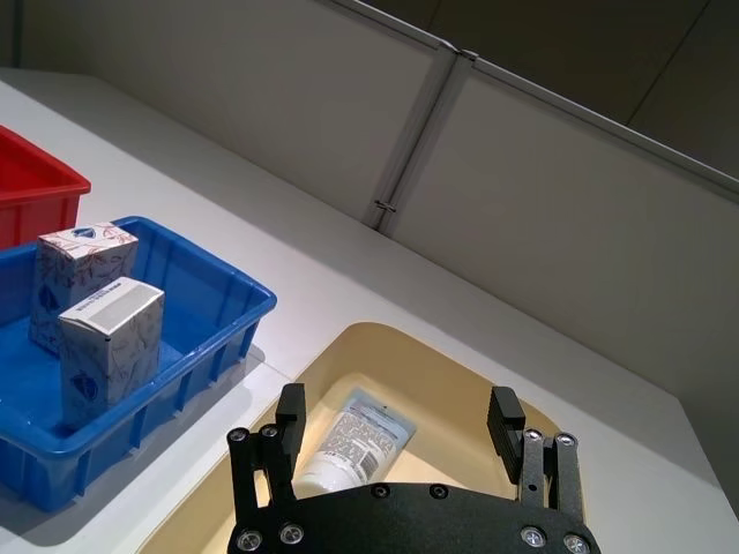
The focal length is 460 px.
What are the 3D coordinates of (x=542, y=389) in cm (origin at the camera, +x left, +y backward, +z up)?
(-25.2, -65.6, -16.2)

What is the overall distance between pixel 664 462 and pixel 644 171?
448 mm

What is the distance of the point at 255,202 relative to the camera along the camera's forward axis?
807 millimetres

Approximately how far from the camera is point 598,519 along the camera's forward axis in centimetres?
47.0

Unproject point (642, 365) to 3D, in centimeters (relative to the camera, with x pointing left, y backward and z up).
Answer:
(-50.9, -83.6, -16.2)

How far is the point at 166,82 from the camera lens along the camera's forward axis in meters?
0.98

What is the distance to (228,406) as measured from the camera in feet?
1.33

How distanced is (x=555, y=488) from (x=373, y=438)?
0.28 m

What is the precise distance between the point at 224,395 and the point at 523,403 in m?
0.29

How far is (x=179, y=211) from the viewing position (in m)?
0.67

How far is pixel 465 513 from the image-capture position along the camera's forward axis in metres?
0.11

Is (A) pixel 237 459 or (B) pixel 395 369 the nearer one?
(A) pixel 237 459

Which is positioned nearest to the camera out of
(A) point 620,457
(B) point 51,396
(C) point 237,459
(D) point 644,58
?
(C) point 237,459

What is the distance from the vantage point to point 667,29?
1.90 m

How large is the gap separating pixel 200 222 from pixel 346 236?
0.899 feet

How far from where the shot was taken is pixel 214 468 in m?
0.26

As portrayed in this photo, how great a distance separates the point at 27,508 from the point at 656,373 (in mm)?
926

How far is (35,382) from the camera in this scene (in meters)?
0.34

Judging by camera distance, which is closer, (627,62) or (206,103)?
(206,103)

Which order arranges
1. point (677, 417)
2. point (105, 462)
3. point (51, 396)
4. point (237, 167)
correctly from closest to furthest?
point (105, 462) < point (51, 396) < point (677, 417) < point (237, 167)

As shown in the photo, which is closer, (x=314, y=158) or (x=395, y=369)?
(x=395, y=369)

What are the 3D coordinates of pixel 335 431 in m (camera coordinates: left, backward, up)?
(0.027, -0.383, -0.129)

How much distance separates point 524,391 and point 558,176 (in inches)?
15.21
